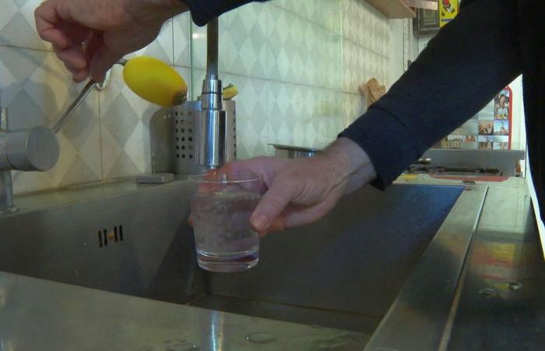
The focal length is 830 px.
Is the perforated metal container located at (189, 135) nearer to the camera than the faucet spout located at (211, 109), or the other way round? Answer in a sentence.
Answer:
That's the faucet spout.
Is the breadth of the perforated metal container located at (189, 135) smaller than 7 cm? True or false?
Answer:
False.
Please tell me how long the glass of tap water located at (226, 220) is. [cm] Tell me briefly.
Answer:
Somewhere around 10 cm.
